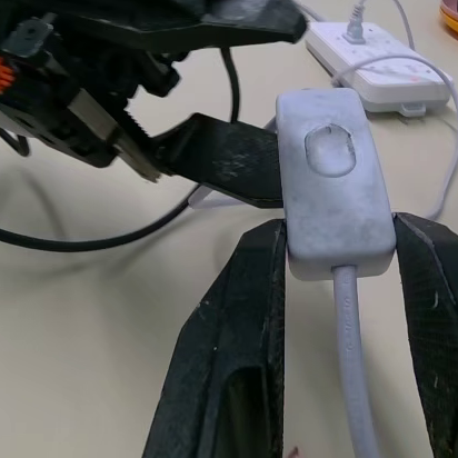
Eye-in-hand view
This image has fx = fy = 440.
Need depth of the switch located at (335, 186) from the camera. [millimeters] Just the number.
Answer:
103
